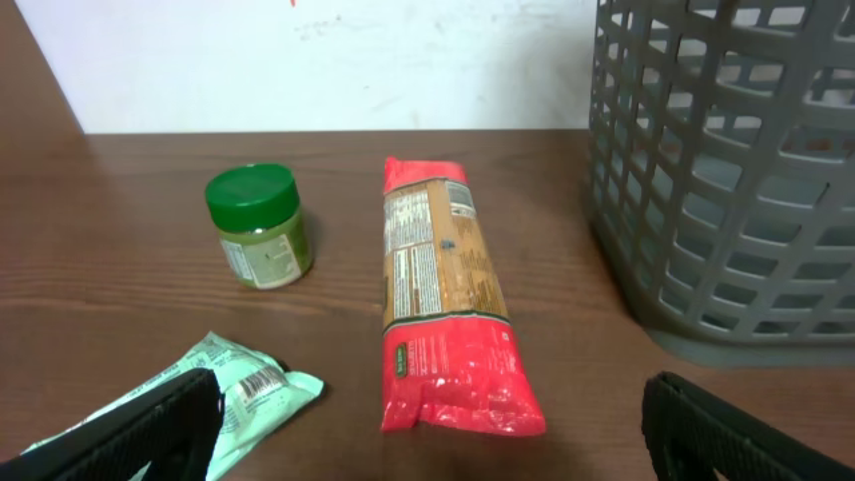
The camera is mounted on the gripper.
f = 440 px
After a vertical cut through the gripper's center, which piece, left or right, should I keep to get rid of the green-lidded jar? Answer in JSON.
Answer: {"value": "right"}
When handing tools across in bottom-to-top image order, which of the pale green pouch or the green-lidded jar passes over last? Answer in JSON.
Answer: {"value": "the green-lidded jar"}
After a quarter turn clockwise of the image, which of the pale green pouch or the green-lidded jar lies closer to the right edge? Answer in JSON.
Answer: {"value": "the green-lidded jar"}
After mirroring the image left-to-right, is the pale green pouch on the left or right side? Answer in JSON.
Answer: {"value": "right"}
